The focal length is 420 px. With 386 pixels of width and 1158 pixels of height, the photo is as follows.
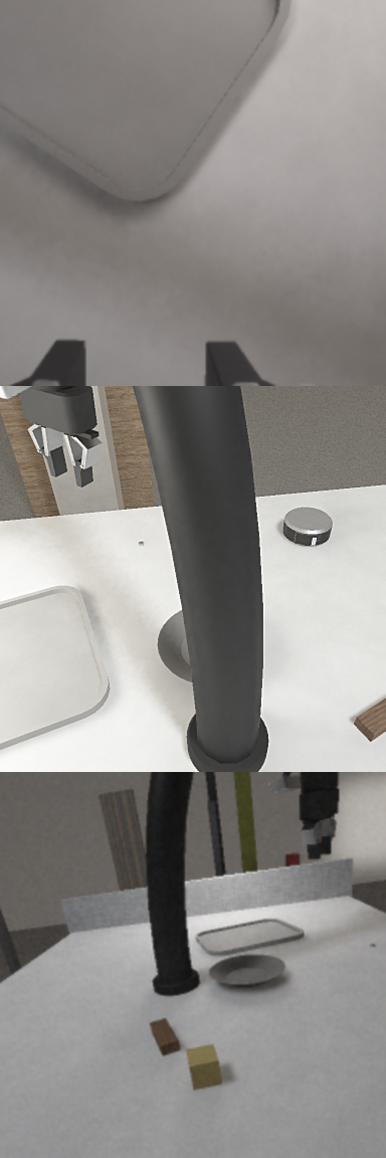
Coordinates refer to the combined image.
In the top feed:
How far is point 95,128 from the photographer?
30.3cm

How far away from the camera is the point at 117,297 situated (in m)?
0.314

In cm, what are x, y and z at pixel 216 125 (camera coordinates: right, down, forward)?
(1.5, -4.7, 30.7)

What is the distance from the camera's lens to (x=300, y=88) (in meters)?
0.328

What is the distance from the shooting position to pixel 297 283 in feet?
1.099

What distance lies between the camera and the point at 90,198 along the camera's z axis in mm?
307

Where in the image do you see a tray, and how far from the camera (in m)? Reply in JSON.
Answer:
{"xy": [90, 22], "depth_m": 0.299}

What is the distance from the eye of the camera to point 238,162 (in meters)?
0.323

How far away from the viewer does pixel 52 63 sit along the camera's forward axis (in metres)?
0.296

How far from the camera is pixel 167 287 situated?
319 mm
